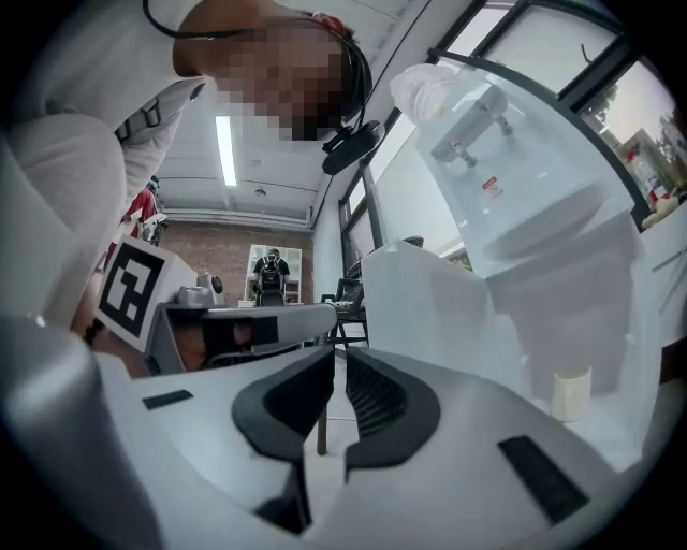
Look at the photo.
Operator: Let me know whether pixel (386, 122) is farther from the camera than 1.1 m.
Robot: yep
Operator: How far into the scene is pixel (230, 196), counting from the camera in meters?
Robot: 2.65 m
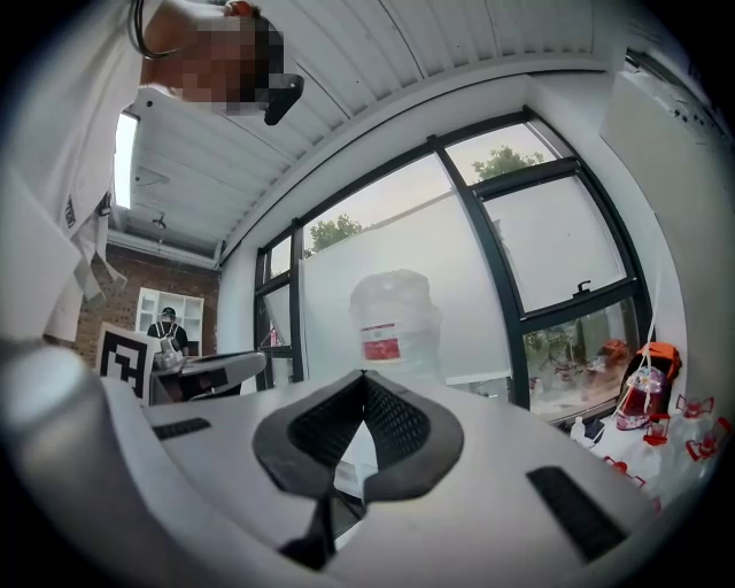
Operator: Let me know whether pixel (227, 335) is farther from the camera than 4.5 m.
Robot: nope
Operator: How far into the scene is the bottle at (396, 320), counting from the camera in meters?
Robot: 0.47 m
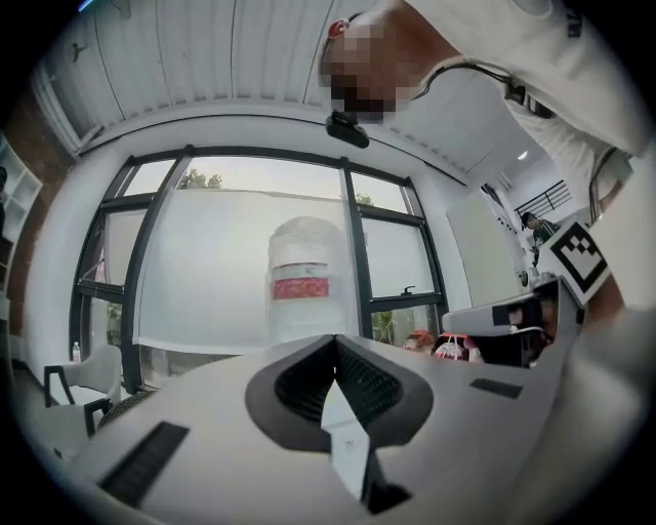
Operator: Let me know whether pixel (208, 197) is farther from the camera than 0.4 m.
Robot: yep
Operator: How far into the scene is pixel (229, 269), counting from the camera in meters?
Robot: 0.92 m
